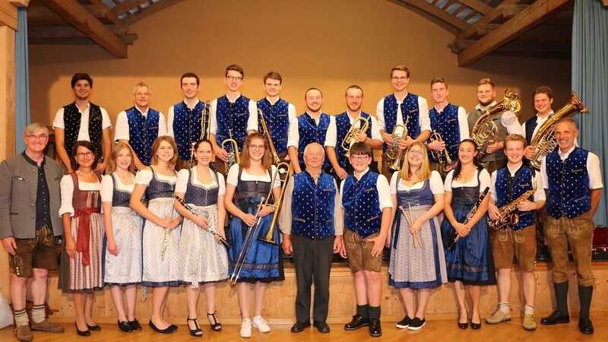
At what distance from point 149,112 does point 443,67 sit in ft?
18.9

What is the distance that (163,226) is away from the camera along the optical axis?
4438mm

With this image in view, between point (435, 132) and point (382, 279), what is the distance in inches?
60.9

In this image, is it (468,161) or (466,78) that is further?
(466,78)

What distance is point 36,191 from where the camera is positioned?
14.7 feet

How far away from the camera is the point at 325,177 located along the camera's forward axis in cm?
452

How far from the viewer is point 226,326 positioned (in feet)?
15.7

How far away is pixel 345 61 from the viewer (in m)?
9.55

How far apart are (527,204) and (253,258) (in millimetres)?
2210

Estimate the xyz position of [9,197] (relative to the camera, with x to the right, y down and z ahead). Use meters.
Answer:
(-2.23, 0.20, 4.42)

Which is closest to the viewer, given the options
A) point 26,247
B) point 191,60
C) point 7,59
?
point 26,247

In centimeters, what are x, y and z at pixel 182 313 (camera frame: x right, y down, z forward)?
(-102, 120, 491)

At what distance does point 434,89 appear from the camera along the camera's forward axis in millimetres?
5594

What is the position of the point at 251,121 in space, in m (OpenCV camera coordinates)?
(-0.48, -0.46, 5.42)

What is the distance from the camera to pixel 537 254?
208 inches

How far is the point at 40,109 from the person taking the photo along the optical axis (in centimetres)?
917

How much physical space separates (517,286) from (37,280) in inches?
156

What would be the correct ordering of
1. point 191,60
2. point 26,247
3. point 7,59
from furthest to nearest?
1. point 191,60
2. point 7,59
3. point 26,247

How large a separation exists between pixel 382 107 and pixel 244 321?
8.14ft

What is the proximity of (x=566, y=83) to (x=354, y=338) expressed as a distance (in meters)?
7.56

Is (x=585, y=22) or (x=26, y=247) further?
(x=585, y=22)

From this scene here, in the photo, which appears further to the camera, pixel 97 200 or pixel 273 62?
pixel 273 62

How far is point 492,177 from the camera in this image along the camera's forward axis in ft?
16.1
